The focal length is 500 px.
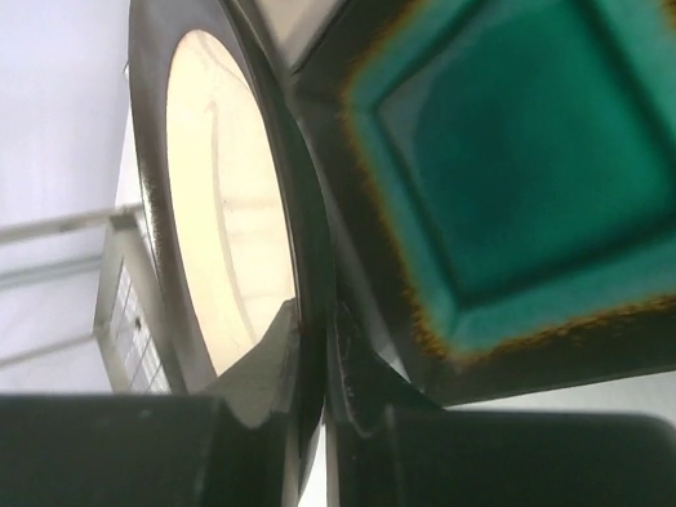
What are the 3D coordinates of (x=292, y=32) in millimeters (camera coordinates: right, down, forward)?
(-28, -134, 303)

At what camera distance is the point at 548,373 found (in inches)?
8.46

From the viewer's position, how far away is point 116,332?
0.846m

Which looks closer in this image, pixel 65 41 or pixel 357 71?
pixel 357 71

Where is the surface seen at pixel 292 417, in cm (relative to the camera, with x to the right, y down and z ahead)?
(-0.7, 2.4, 7.4)

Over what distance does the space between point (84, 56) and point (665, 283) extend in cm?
66.0

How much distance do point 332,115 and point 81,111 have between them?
0.541 meters

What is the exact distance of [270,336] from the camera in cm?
10.9

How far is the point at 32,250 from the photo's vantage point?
0.934 m

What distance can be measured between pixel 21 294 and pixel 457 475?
113.7 cm

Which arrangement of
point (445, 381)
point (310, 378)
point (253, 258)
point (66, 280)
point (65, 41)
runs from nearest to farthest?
1. point (310, 378)
2. point (253, 258)
3. point (445, 381)
4. point (65, 41)
5. point (66, 280)

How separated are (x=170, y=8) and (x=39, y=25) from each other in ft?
1.633

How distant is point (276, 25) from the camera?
31.3cm

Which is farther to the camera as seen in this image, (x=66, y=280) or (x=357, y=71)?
(x=66, y=280)

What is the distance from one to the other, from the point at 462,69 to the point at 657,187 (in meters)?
0.097

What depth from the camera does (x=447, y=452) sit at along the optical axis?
3.2cm

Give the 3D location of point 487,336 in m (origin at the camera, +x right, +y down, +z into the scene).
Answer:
(0.071, 0.040, 0.245)

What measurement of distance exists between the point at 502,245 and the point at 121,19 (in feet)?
1.840

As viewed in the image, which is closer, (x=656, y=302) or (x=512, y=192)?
(x=656, y=302)

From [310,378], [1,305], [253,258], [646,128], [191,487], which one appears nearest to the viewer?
[191,487]

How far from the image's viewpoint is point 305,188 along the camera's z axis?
124mm

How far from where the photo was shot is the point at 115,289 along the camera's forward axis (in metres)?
0.722

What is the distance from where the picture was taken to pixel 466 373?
254 millimetres
